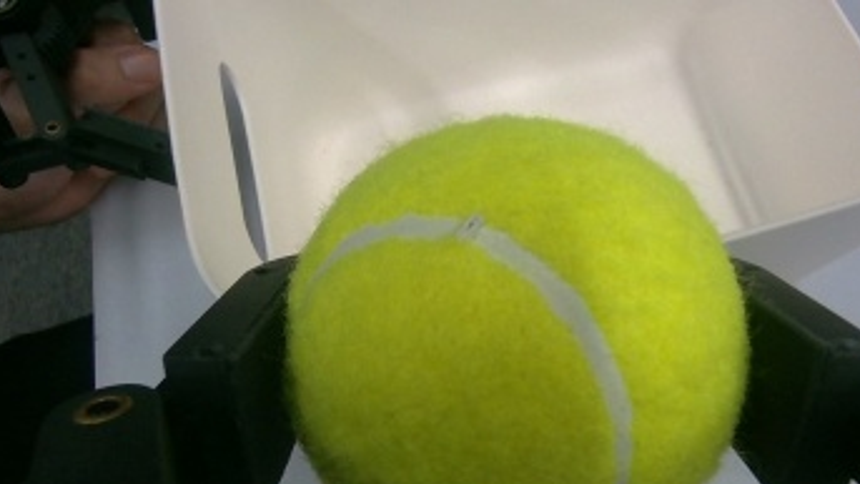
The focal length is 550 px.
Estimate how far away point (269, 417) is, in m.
0.080
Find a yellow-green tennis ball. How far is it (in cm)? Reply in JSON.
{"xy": [512, 344], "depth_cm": 6.2}
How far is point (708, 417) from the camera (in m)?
0.068
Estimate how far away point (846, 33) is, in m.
0.229
